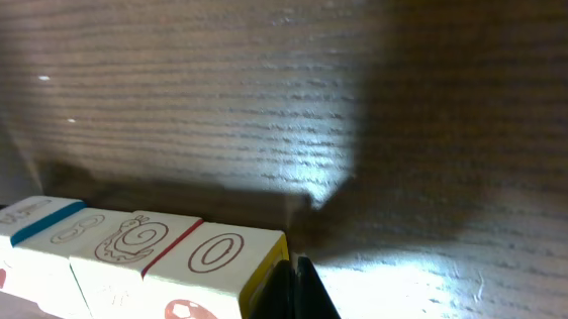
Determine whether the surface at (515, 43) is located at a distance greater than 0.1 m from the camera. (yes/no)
No

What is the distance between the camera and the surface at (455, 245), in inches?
3.2 in

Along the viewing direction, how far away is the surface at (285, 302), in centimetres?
6.9 cm

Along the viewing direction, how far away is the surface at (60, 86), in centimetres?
11.7 cm

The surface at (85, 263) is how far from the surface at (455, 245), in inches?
4.1 in

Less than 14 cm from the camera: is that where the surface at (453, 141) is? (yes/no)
Yes

